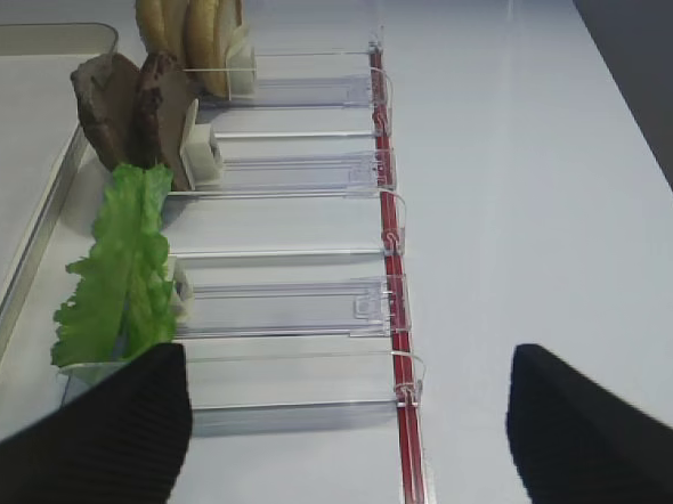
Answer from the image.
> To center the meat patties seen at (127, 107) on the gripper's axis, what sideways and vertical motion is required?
5.4 inches left, 1.0 inches up
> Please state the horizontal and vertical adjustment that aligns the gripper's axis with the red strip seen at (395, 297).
1.1 inches right, 3.2 inches down
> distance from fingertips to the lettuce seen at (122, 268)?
roughly 7.0 inches
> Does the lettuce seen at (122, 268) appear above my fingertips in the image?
yes
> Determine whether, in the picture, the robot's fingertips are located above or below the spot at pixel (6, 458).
above
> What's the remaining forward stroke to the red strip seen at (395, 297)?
roughly 8.1 inches
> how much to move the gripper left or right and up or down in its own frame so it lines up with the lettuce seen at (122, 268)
4.2 inches left, 1.3 inches down
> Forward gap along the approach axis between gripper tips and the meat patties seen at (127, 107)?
roughly 9.9 inches
